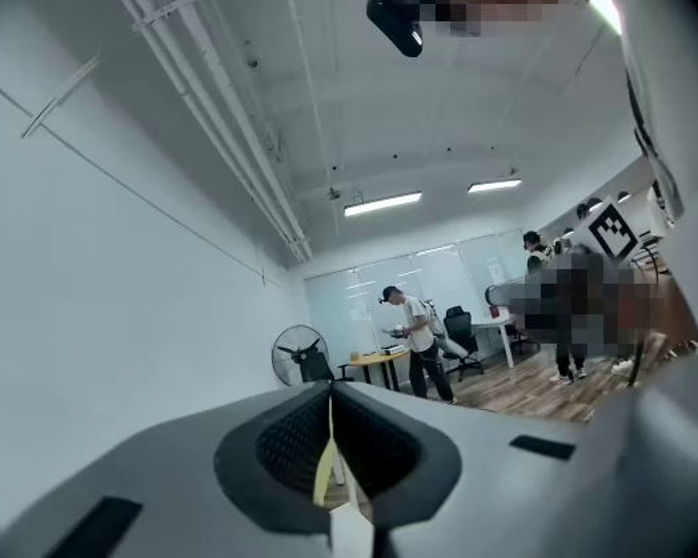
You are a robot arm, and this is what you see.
The range from the camera to point (184, 125) is 1.21 m.
Measured from the camera, point (494, 143) is 3.31 m away.
Of point (323, 203) and point (283, 228), nearest the camera position is point (283, 228).
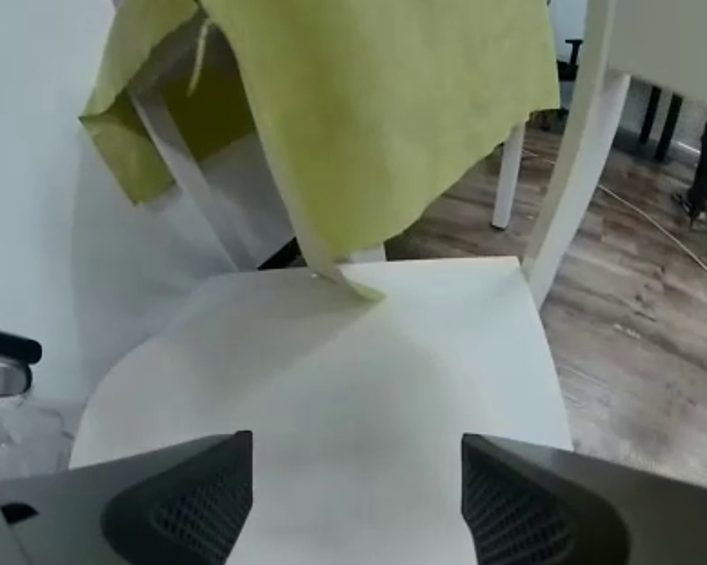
The range from the camera to point (458, 338) is 0.21 m.
Measured from the camera, point (433, 211) is 1.17 m away.
Of point (284, 415) and point (249, 173), nearest the camera position is point (284, 415).
